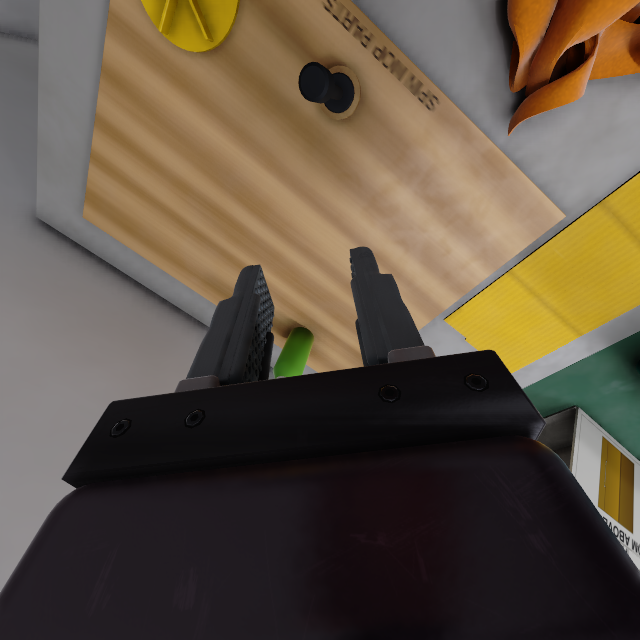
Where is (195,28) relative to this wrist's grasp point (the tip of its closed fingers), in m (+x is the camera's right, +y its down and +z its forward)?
(-0.111, -0.251, 0.118)

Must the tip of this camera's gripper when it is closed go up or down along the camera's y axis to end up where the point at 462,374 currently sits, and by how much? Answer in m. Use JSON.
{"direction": "down", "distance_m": 0.033}

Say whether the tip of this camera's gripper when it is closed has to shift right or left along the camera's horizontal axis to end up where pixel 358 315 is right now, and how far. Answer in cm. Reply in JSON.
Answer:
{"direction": "right", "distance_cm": 1.9}

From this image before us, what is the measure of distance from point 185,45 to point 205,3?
3.9 centimetres

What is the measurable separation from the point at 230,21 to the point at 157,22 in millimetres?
74

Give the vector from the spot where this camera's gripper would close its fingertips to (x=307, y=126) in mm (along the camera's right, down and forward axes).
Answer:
(-8, -180, 148)

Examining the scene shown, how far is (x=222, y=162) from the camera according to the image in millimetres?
337

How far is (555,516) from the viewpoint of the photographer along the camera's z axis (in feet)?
0.132

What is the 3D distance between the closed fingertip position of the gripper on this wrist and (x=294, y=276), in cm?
25.6

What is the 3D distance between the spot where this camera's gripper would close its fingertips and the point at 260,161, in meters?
0.245

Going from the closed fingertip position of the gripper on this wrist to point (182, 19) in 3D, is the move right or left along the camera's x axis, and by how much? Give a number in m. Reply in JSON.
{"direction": "left", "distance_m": 0.122}

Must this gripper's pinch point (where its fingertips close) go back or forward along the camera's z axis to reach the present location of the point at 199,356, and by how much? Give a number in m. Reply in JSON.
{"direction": "back", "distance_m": 0.056}

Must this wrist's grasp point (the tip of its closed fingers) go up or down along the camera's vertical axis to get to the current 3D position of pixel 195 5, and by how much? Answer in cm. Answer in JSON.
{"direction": "up", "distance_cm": 25.6}

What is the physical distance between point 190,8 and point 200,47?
0.026 metres

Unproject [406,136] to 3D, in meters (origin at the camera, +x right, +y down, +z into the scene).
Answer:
(0.086, -0.182, 0.288)

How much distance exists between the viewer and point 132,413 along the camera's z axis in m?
0.069

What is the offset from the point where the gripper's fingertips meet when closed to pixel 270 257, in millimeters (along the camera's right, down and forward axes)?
(-62, -64, 242)

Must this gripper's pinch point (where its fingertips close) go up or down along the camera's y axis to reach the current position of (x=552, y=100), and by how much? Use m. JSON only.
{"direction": "up", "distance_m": 0.153}

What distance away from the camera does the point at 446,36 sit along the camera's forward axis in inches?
9.84

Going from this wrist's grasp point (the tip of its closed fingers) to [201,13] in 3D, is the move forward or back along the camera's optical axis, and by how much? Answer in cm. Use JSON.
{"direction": "forward", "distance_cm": 11.0}
